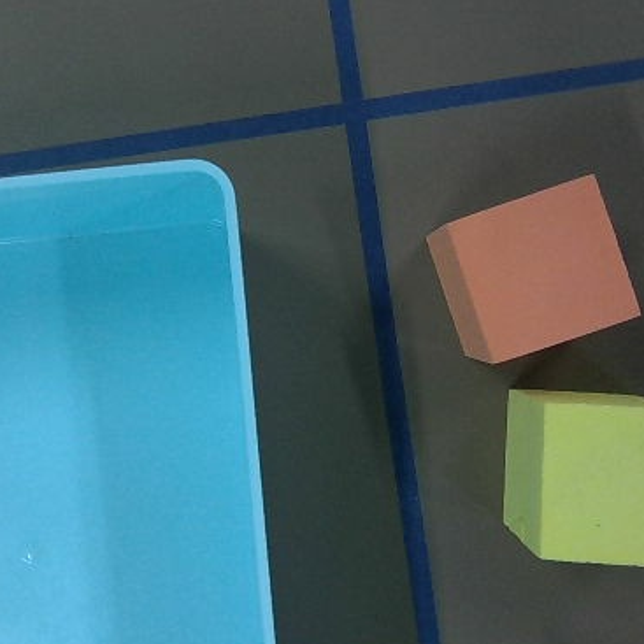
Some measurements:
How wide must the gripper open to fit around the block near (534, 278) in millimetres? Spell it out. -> seventy-five millimetres
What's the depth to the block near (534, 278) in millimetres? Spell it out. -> three hundred thirty-four millimetres
